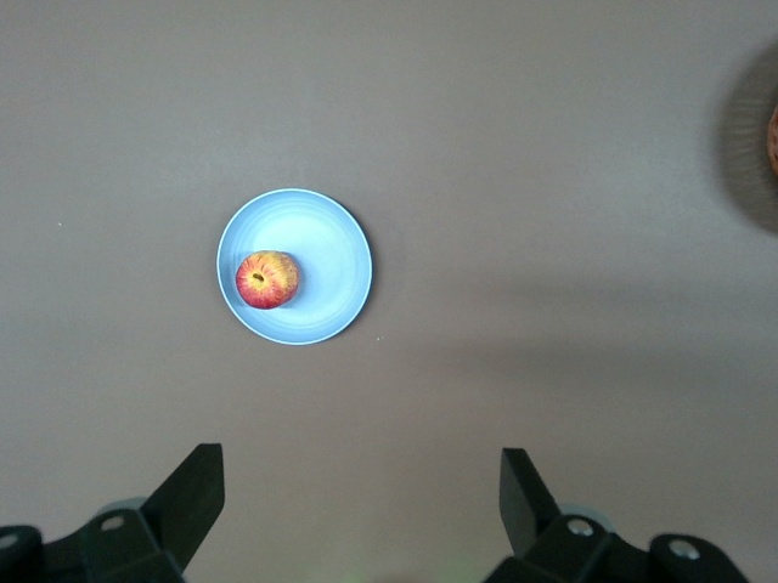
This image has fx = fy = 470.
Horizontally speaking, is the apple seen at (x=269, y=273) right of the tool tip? no
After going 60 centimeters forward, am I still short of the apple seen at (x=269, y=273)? no
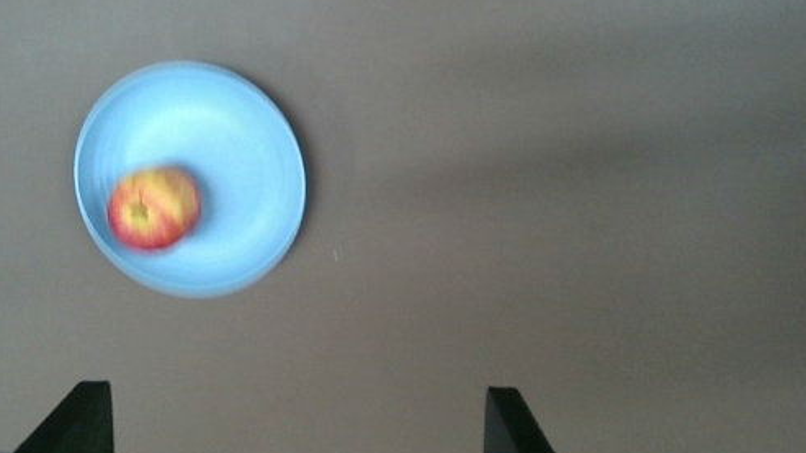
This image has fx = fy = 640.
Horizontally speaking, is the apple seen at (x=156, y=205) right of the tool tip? no
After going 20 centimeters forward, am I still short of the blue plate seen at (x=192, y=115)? yes
